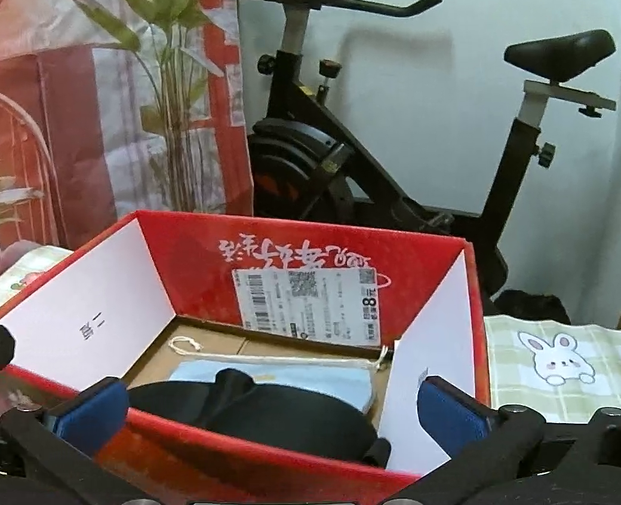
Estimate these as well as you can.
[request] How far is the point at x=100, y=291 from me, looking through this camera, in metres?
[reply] About 0.352 m.
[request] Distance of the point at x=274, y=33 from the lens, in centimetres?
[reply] 114.8 cm or so.
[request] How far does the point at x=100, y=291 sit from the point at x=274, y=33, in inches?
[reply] Looks like 40.7 in.
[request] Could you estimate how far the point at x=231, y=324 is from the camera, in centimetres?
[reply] Estimated at 42.9 cm.
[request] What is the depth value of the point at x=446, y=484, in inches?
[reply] It's about 2.4 in away.
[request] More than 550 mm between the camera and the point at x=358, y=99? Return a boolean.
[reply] True
